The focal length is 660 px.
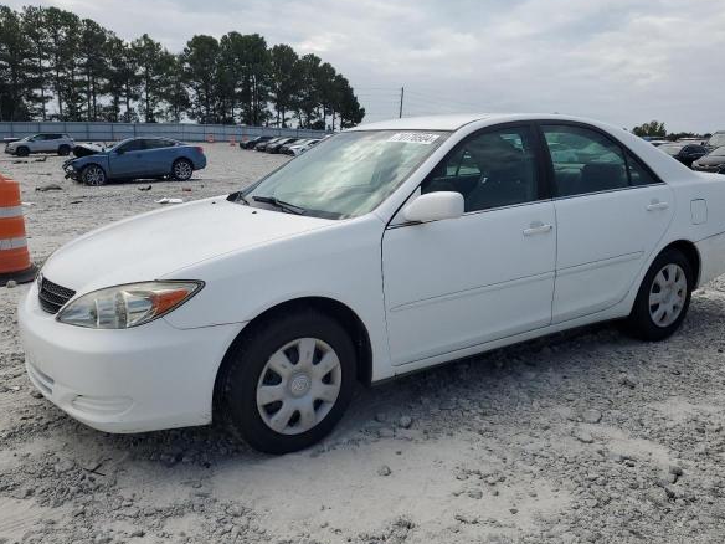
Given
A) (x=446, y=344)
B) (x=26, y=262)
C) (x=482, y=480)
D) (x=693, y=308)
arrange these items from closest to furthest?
(x=482, y=480), (x=446, y=344), (x=693, y=308), (x=26, y=262)

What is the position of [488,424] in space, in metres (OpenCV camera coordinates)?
(0.68, 0.82, 3.53)

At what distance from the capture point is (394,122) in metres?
4.39

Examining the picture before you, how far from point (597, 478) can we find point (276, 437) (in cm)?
149

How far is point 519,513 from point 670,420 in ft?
4.42

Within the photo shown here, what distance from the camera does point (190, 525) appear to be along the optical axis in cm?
266

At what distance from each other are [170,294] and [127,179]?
57.8 feet

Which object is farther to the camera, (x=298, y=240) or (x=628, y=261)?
(x=628, y=261)

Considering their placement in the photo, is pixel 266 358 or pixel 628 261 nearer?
pixel 266 358

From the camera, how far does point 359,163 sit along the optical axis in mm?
3926

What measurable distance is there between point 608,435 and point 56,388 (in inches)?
107

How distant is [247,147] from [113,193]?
136 ft

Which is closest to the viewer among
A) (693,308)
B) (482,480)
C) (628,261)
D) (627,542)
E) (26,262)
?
(627,542)

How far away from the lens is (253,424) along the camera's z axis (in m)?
3.03

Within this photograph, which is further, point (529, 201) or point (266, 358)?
point (529, 201)

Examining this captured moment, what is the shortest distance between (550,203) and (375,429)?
68.1 inches

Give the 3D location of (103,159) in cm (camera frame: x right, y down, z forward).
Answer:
(-716, -311, 1833)

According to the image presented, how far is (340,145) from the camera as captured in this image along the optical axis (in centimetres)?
431

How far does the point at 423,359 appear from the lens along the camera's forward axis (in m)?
3.52

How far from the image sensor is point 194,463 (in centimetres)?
313

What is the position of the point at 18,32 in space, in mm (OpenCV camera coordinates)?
(-39868, -27659, 77035)

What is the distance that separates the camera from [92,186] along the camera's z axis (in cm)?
1761

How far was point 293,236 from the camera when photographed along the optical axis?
3.16 meters
